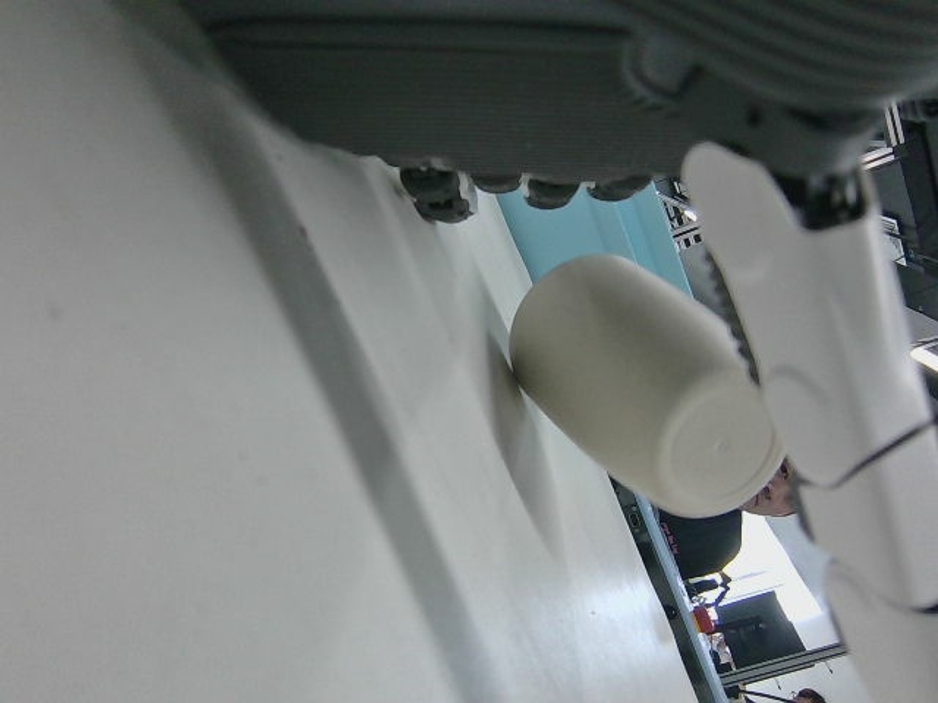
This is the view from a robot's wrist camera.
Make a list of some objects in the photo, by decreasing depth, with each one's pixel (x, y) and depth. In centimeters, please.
light blue box: [636, 229]; 55.7 cm
white cup: [633, 369]; 23.0 cm

